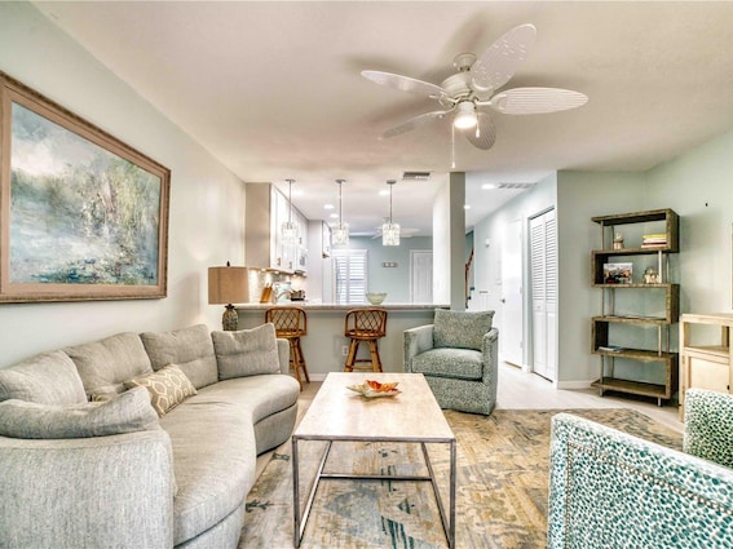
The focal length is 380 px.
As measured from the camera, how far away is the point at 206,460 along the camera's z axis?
63.5 inches

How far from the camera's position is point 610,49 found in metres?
2.11

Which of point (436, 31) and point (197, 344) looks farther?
point (197, 344)

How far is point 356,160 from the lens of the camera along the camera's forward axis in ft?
13.7

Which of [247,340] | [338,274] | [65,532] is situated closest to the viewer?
[65,532]

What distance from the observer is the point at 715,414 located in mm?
1258

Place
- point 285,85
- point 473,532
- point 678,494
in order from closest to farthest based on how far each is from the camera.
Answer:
point 678,494 < point 473,532 < point 285,85

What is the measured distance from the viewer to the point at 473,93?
7.21 feet

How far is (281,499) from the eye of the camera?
2.12 meters

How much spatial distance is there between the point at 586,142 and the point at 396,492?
344 cm

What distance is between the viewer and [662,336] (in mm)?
4034

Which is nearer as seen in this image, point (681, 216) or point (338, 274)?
point (681, 216)

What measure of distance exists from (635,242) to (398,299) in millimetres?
6270

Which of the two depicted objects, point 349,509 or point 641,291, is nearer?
point 349,509

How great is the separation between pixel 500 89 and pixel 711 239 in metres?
2.63

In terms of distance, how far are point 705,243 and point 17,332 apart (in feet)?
17.1

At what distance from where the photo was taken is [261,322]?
467cm

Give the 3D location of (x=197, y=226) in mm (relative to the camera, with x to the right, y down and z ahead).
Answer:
(-1634, -465, 3790)

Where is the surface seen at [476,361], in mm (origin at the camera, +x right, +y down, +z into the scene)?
(1021, 799, 3498)

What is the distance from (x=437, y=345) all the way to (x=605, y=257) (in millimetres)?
2268

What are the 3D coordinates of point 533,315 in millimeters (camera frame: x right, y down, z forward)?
(2402, 593, 5400)

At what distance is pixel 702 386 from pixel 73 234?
4604mm

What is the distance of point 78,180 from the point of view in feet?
7.23
